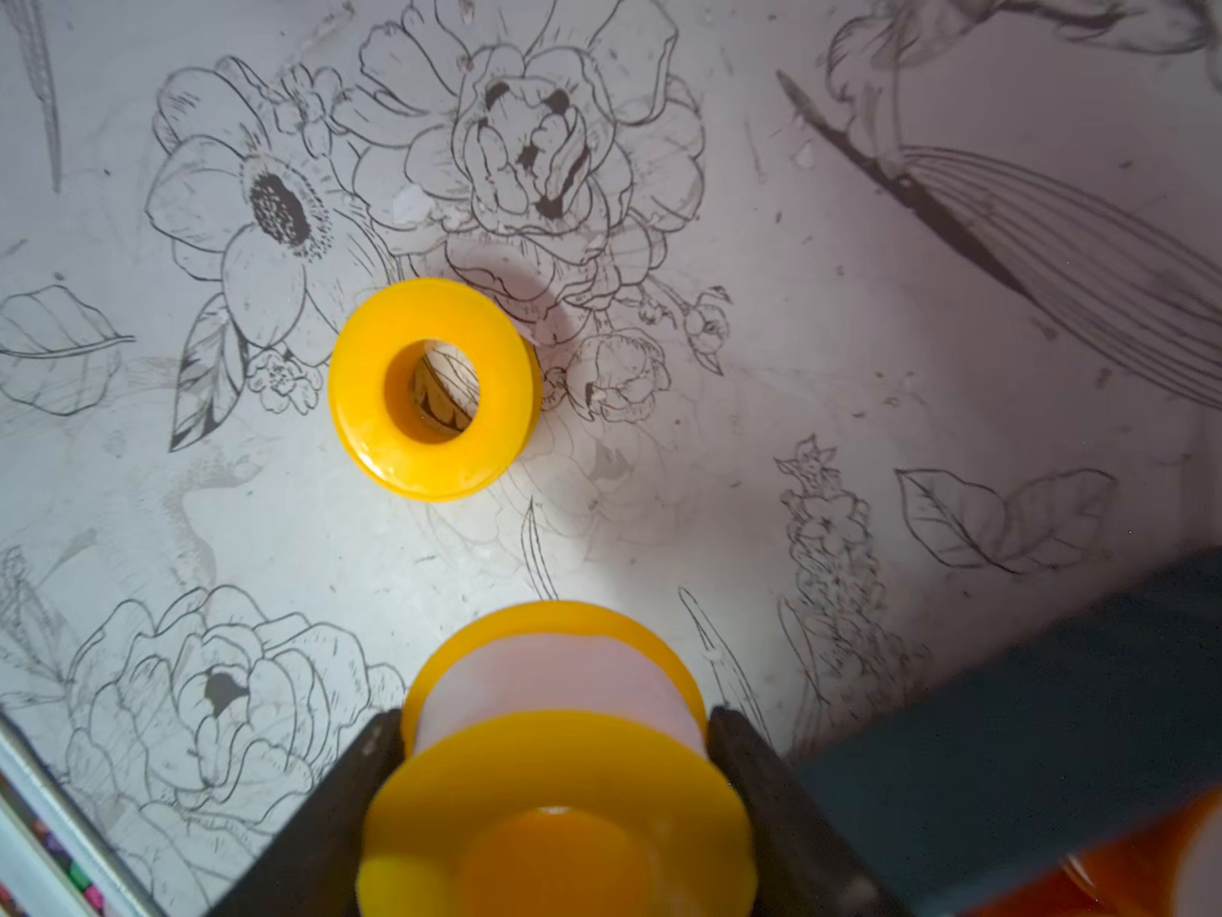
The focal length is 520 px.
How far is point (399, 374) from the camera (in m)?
0.153
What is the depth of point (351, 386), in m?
0.145
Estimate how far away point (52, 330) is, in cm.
17.2
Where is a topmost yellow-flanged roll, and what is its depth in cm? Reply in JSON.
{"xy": [428, 463], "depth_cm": 14.6}
